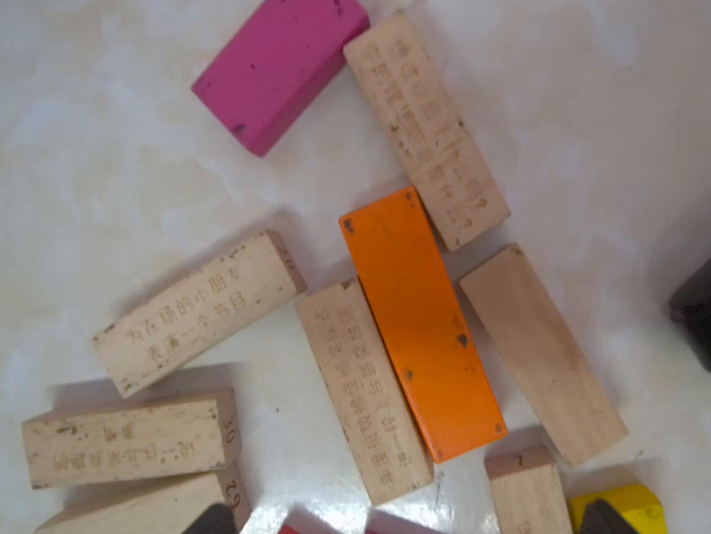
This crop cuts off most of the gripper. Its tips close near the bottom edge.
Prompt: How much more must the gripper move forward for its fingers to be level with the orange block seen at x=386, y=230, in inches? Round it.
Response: 3 in.

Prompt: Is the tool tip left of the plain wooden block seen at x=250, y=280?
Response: No.

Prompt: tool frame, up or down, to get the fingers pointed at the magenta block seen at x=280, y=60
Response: Up.

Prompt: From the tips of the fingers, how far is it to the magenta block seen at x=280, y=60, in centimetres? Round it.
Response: 14 cm.

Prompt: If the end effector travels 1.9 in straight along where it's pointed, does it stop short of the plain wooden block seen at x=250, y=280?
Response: Yes.

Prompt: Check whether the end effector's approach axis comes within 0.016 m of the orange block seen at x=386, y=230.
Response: No.

